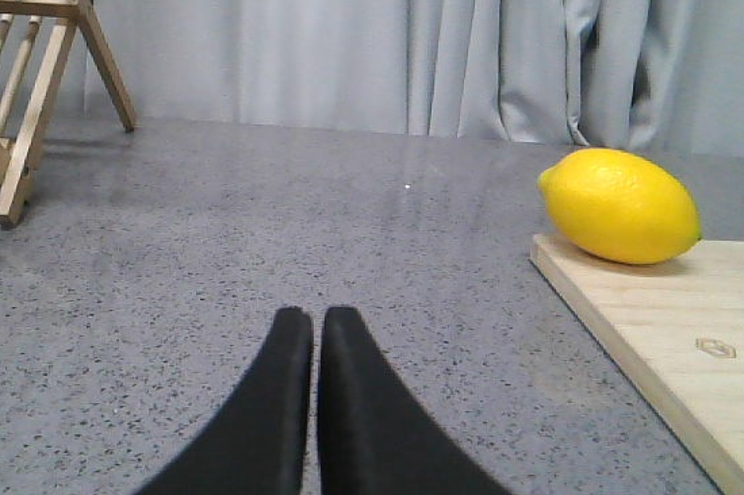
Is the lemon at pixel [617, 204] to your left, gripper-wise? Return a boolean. false
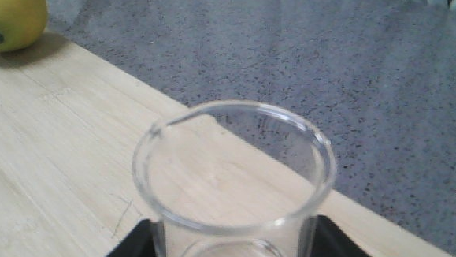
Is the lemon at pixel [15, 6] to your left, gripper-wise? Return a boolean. true
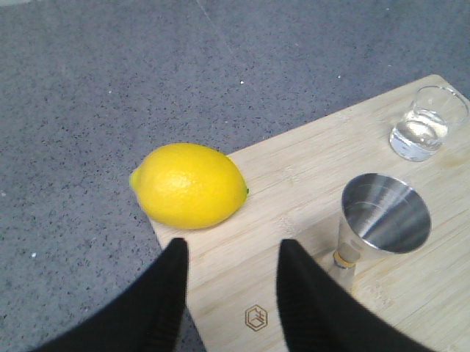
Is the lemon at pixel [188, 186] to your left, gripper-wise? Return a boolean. true
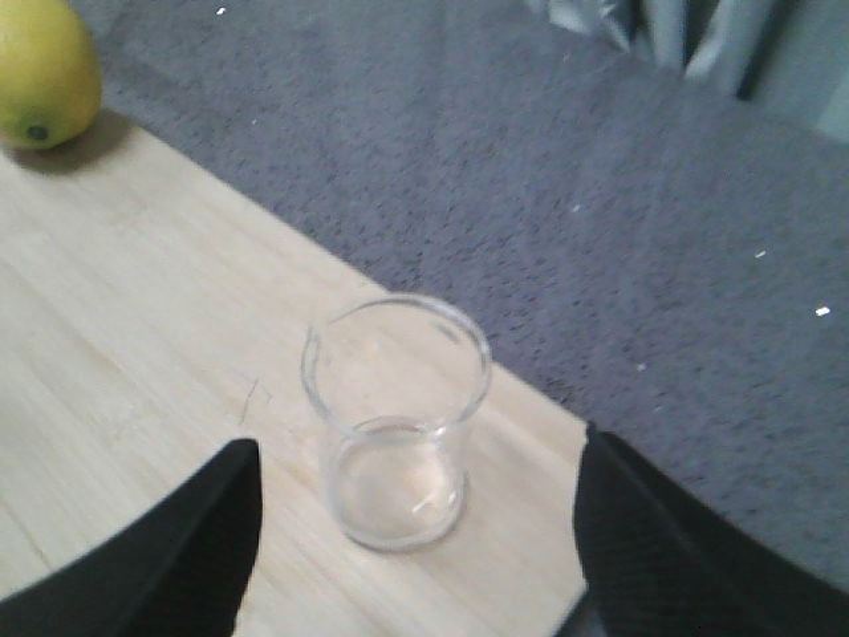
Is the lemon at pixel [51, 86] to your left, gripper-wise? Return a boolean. true
